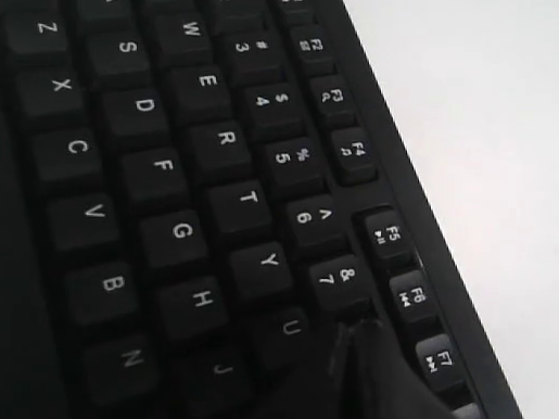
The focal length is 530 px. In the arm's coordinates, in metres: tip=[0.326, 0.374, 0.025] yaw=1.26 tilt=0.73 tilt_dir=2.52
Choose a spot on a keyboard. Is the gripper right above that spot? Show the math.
Keyboard: pixel (208, 192)
Where the gripper would land: (328, 392)
Error right in the picture ≈ -0.034 m
Error up in the picture ≈ 0.051 m
Picture right, in the arm's axes = (cos(yaw), sin(yaw)) = (cos(1.26), sin(1.26)) = (0.306, 0.952)
Picture up, in the arm's axes = (-sin(yaw), cos(yaw)) = (-0.952, 0.306)
Move = error right * picture right + error up * picture up = -0.034 * (0.306, 0.952) + 0.051 * (-0.952, 0.306) = (-0.059, -0.017) m
New position = tip + move = (0.326, 0.374) + (-0.059, -0.017) = (0.267, 0.357) m
Distance to move = sqrt((-0.059)^2 + (-0.017)^2) = 0.061 m
Lined up (within 0.02 m)? 0.061 >= 0.02, so no
